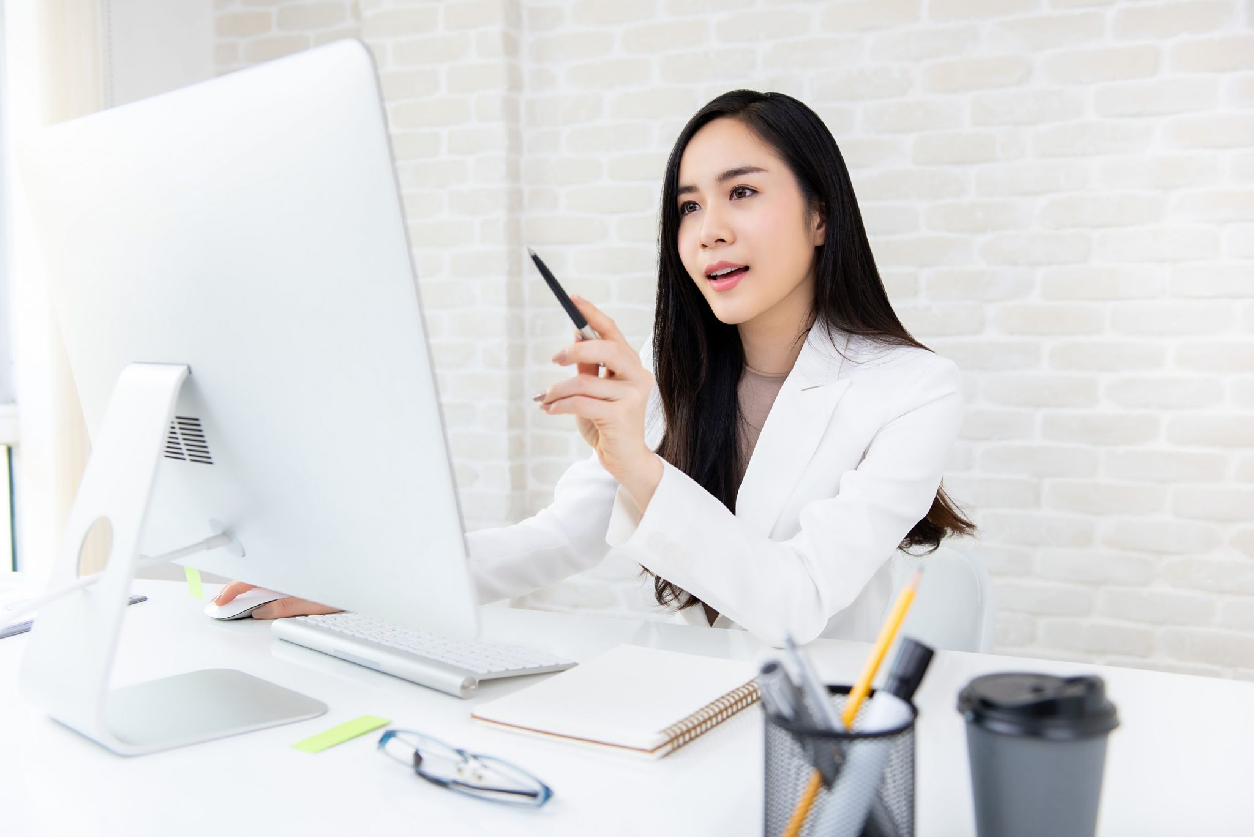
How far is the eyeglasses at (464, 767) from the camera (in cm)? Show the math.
Edges: (378, 742), (550, 798)
Real span: about 13.0 cm
Span in pixels = sqrt((550 - 378)^2 + (798 - 742)^2) = 181 px
Focal length: about 980 px
Depth = focal length * real span / span in pixels = 980 * 13.0 / 181 = 70.4 cm
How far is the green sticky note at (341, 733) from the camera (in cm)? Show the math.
Edges: (300, 750), (383, 717)
Real span: about 7.3 cm
Span in pixels = sqrt((383 - 300)^2 + (750 - 717)^2) = 89 px
Depth = focal length * real span / span in pixels = 980 * 7.3 / 89 = 80.4 cm
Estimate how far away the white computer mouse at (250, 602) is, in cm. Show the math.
Edges: (207, 615), (282, 593)
Real span: about 9.3 cm
Span in pixels = sqrt((282 - 207)^2 + (615 - 593)^2) = 78 px
Depth = focal length * real span / span in pixels = 980 * 9.3 / 78 = 116.8 cm
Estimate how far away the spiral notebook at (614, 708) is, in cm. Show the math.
Edges: (472, 717), (756, 672)
Real span: about 24.7 cm
Span in pixels = sqrt((756 - 472)^2 + (717 - 672)^2) = 288 px
Depth = focal length * real span / span in pixels = 980 * 24.7 / 288 = 84.0 cm
